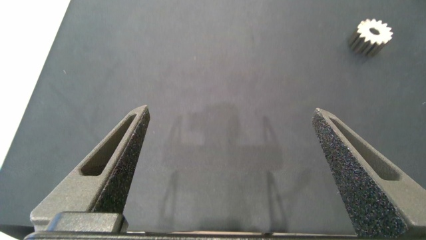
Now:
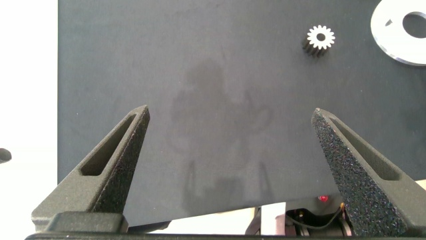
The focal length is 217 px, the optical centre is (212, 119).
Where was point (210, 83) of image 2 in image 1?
[231, 64]
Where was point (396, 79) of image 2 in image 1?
out of view
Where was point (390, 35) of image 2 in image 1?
out of view
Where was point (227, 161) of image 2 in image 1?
[237, 159]
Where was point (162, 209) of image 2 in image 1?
[137, 208]
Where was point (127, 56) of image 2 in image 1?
[141, 23]
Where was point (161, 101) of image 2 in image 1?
[168, 75]
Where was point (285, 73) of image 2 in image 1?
[324, 67]
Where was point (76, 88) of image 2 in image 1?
[74, 46]
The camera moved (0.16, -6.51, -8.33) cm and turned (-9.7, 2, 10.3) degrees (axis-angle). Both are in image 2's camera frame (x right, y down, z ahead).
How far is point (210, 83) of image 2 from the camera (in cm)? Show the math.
Same point in image 1: (231, 64)
Lens distortion: small
Without the rotation = (231, 64) rotated by (9.7, -2, -10.3) degrees = (210, 21)
Shift in y = 21 - 83 = -62 px
Pixels from centre = 21 - 119 = -98 px
Depth = (focal length · move down - pixels from centre · move ahead) / shift = (217 · (-6.51) - (-98) · (-8.33)) / (-62) = (-1412.67 - 816.34) / (-62) = -2229.01 / (-62) = 36.0 cm
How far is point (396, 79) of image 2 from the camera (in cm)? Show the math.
Same point in image 1: out of view, so can't triangulate
Depth by eye ≈ 34.9 cm
